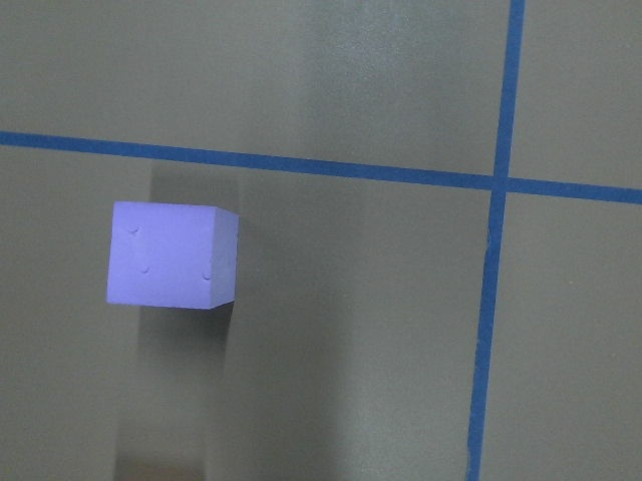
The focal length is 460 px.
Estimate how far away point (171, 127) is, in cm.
33.5
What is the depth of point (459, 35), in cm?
32.7
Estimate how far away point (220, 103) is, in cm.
33.4
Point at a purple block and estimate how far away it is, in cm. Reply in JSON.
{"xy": [171, 257], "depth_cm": 27.0}
